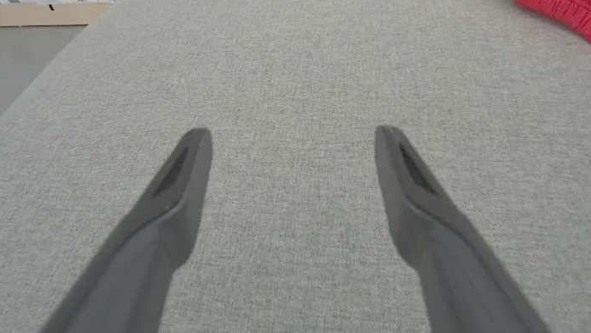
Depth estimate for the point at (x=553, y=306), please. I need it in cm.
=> 16.8 cm
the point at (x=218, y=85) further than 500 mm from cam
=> nope
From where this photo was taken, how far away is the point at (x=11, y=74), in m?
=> 0.990 m
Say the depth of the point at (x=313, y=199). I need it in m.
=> 0.210 m
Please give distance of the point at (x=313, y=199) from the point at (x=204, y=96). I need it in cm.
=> 11.3 cm
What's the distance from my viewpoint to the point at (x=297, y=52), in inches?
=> 11.3 in
